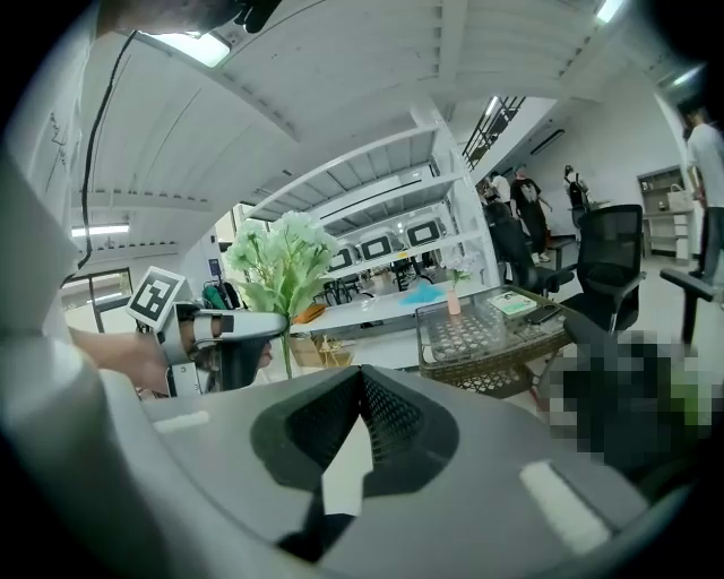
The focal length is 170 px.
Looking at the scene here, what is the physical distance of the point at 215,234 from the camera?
376.7 cm

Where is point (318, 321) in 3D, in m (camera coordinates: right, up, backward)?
(-0.439, -0.356, -1.583)

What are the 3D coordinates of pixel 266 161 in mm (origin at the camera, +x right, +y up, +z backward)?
(-1319, 1660, -1825)

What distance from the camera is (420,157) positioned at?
1.417 meters

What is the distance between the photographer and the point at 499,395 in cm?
56.8

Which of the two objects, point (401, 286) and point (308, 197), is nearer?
point (308, 197)

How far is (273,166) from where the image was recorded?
1.974 m

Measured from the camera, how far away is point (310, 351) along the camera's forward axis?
158.2 cm

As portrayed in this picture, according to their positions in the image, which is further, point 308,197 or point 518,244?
point 308,197

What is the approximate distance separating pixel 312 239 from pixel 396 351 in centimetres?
149.5

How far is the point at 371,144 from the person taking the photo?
3.547 feet

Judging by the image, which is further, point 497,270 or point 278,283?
point 497,270

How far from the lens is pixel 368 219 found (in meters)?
1.655

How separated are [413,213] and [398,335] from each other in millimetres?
1307

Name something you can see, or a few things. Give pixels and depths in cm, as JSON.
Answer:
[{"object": "small pink vase", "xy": [454, 301], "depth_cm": 80.5}, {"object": "dark lattice-top table", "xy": [499, 338], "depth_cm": 49.7}]

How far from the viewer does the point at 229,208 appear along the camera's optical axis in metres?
2.469

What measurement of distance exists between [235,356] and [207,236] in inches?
213.93

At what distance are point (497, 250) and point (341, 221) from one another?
1.401 m
